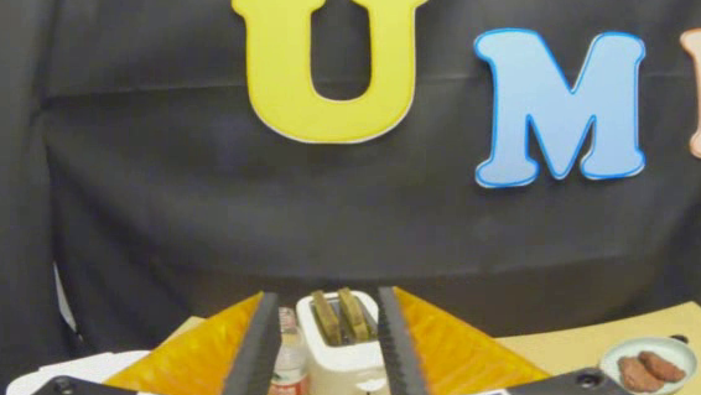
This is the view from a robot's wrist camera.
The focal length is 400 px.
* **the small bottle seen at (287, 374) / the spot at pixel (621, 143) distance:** 75.4 cm
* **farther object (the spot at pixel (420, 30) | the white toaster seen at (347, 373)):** The spot at pixel (420, 30)
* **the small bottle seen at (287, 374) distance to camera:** 56.0 cm
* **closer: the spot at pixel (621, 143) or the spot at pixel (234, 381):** The spot at pixel (234, 381)
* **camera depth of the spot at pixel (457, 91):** 65.4 cm
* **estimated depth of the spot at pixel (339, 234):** 74.7 cm
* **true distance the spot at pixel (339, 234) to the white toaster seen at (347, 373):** 31.5 cm
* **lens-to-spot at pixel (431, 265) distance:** 74.8 cm
